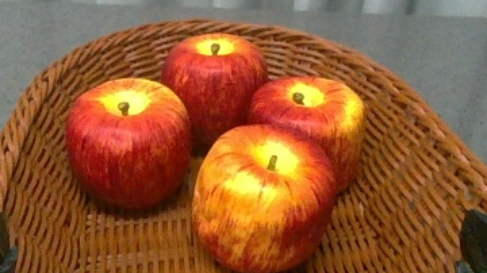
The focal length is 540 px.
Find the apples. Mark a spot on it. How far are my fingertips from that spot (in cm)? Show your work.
Where the fingertips would meet: at (224, 219), depth ≈ 10.2 cm
Apples: at (265, 196), depth ≈ 24.2 cm
Ahead = object depth - fingertip depth = 24.2 - 10.2 = 14.0 cm
Right of the fingertips ≈ 3.1 cm
Down from the fingertips ≈ 1.9 cm
Distance = sqrt(ahead^2 + right^2 + down^2) = sqrt(14.0^2 + 3.1^2 + 1.9^2) = 14.5 cm
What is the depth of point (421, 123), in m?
0.304
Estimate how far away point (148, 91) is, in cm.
30.7
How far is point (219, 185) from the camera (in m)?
0.252
